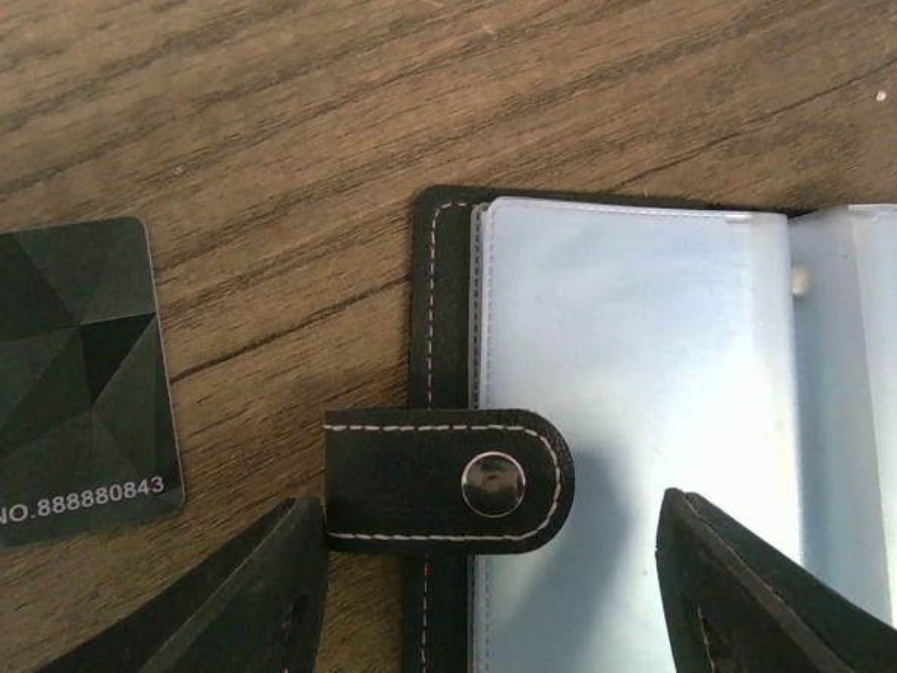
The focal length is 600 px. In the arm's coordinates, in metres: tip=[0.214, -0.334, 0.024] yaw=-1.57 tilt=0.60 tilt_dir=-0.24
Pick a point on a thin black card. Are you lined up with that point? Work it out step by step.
Thin black card: pixel (88, 449)
Spot straight below the gripper: (493, 531)
Offset right in the picture ≈ -0.068 m
Offset up in the picture ≈ 0.012 m
Picture right, in the arm's axes = (cos(yaw), sin(yaw)) = (cos(-1.57), sin(-1.57)) = (0.001, -1.000)
Picture up, in the arm's axes = (-sin(yaw), cos(yaw)) = (1.000, 0.001)
Move = offset right × picture right + offset up × picture up = -0.068 × (0.001, -1.000) + 0.012 × (1.000, 0.001) = (0.012, 0.068) m
Goal = tip + move = (0.214, -0.334) + (0.012, 0.068) = (0.226, -0.266) m
Length of the move = √(0.012² + 0.068²) = 0.069 m
Lined up (within 0.02 m)? 0.069 ≥ 0.02, so no
